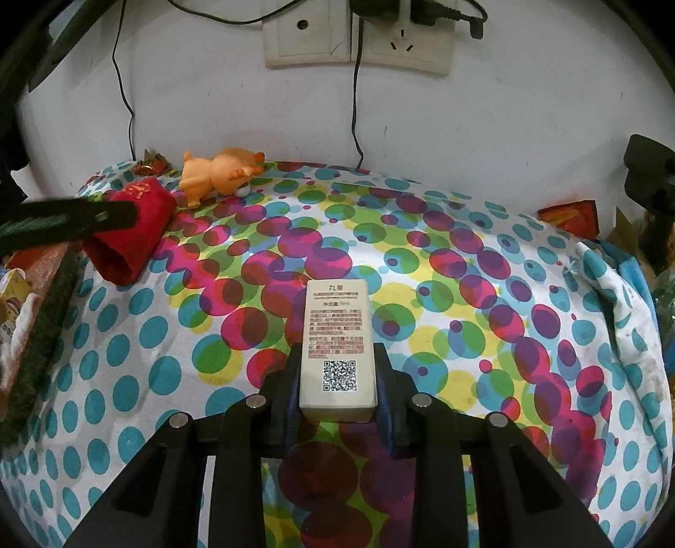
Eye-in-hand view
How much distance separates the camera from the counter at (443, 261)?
17.1 centimeters or so.
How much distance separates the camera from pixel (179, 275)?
16.6 centimeters or so.
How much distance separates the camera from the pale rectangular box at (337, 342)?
10.3 centimeters or so.
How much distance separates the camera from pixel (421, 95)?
17.4 centimeters or so.
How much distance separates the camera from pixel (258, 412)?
7.2 centimeters or so.
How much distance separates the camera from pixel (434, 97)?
17.2 centimeters or so.
